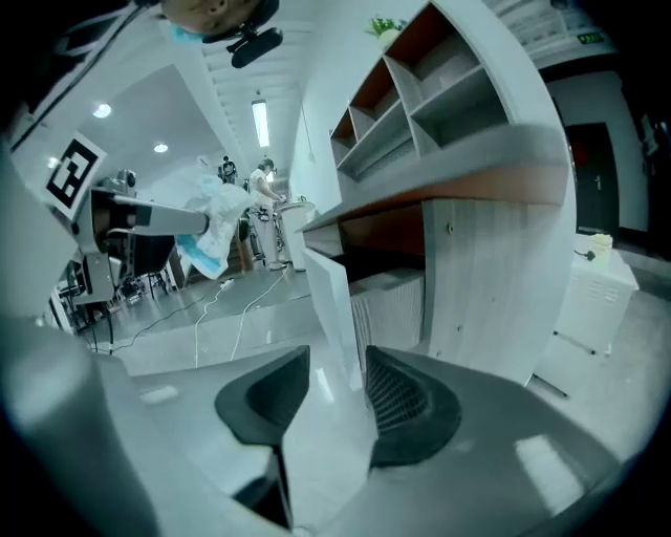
1. Do you think point (x=462, y=262) or point (x=266, y=322) is closer to the camera?
point (x=462, y=262)
2. Do you think point (x=286, y=293) or point (x=301, y=242) is closer to the camera?
point (x=286, y=293)
3. Do you think point (x=401, y=324) or point (x=255, y=271) is closer to the camera?
point (x=401, y=324)
4. Report the point-to-point distance between point (x=301, y=242) and point (x=255, y=271). [mm] No need to be exact. Write numbers in words.
one thousand one hundred fifty-six millimetres
5. Please tell me the depth of point (x=450, y=327) as seen from the camera. [mm] No need to be exact. Write numbers in words.
one hundred thirty millimetres
6. What's the 3D distance point (x=450, y=327) to point (x=266, y=322)? [mm] No need to be exact. Write numbers in words.
one thousand seventy-eight millimetres
